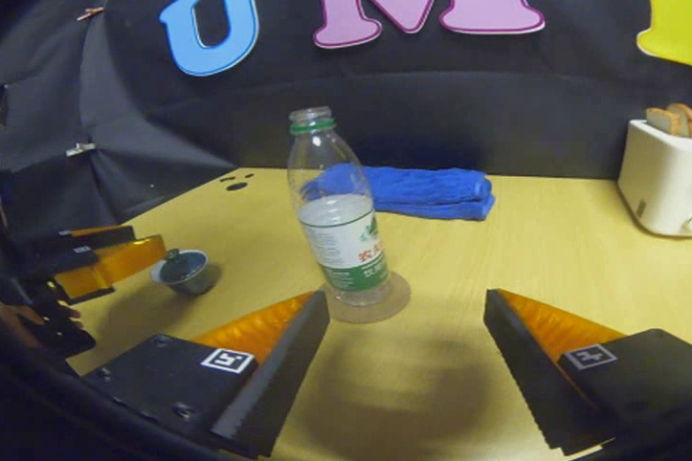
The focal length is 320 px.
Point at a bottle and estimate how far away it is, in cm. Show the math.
Position in the image: (342, 223)
Endpoints: (298, 219), (373, 198)
Size in pixels = sqrt((373 - 298)^2 + (219 - 198)^2) = 78 px
Actual size: about 6.5 cm
Depth = focal length * actual size / size in pixels = 320 * 6.5 / 78 = 26.7 cm
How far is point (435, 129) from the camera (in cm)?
59.8
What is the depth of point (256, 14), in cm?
49.9
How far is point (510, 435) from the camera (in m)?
0.150
